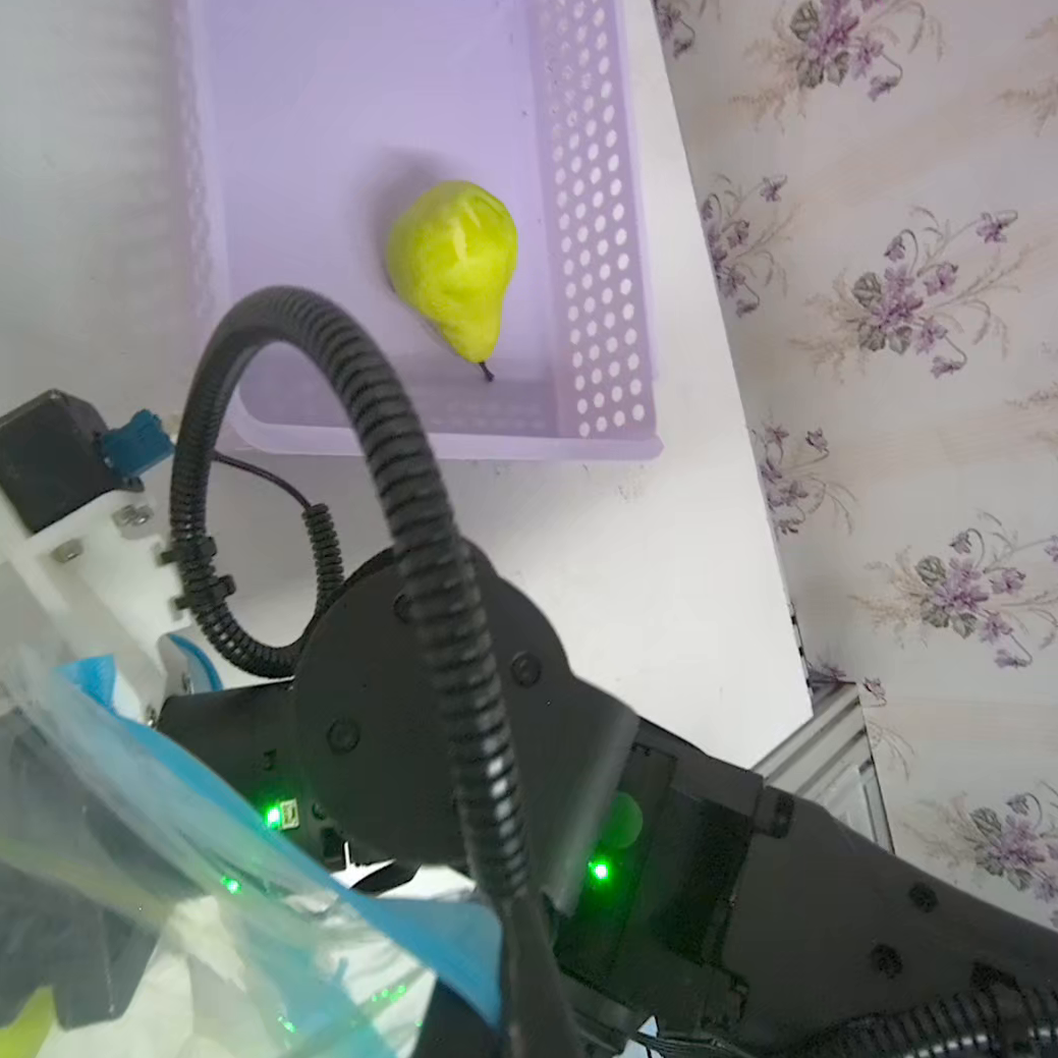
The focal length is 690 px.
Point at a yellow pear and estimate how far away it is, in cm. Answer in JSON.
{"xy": [454, 236], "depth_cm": 35.5}
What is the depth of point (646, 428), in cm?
41.5
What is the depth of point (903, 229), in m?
0.550
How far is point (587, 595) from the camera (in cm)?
47.7
